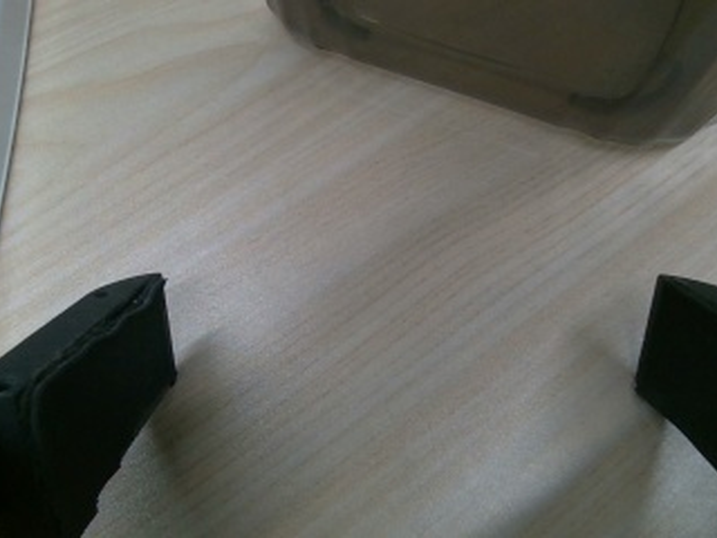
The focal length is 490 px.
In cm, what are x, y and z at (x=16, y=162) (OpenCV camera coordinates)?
(-8.8, -2.7, 12.4)

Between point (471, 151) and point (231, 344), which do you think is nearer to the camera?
point (231, 344)

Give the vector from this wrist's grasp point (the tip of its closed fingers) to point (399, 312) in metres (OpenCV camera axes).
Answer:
(-0.001, 0.002, -0.008)

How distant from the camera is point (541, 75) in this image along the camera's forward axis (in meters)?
0.129

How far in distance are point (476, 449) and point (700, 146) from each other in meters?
0.097

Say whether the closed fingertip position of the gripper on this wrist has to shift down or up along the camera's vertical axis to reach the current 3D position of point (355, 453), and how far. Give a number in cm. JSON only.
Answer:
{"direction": "down", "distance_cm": 2.8}

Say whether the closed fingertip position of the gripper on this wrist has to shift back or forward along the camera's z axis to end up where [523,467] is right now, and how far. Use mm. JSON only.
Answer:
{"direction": "back", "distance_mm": 22}

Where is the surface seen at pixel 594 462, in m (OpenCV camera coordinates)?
(0.045, 0.037, 0.092)

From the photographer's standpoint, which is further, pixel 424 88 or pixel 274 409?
pixel 424 88

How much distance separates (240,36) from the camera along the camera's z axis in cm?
14.2

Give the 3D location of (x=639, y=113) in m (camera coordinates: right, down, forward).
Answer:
(0.071, -0.039, 0.121)

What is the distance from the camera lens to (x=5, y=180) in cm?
12.2

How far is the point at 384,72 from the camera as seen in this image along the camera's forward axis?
0.445ft

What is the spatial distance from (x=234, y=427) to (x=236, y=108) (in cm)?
8.2

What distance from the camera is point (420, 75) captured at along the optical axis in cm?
13.5

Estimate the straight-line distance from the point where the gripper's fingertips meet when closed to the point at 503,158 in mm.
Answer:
45

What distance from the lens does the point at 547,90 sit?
0.130 metres

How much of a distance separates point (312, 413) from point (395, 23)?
110 mm

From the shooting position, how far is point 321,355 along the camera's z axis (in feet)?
0.333

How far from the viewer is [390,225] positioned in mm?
114

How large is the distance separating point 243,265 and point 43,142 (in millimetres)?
67

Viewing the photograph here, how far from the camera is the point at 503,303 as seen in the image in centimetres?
10.6

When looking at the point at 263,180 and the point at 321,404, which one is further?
the point at 263,180

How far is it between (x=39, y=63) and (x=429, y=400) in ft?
0.465

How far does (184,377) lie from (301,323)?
0.086 ft
